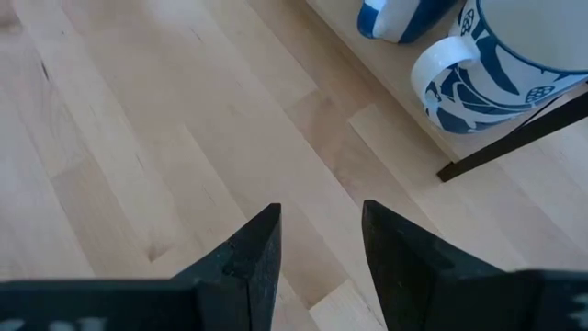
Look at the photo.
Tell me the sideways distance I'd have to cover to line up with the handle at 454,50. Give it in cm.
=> right: 8.3
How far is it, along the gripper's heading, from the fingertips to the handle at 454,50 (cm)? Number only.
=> 9.0
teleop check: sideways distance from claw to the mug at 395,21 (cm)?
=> right: 7.3
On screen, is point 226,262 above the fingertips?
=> no
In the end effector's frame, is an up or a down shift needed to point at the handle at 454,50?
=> up
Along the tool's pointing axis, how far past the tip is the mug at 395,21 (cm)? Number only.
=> 17.5
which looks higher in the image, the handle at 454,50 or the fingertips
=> the handle at 454,50
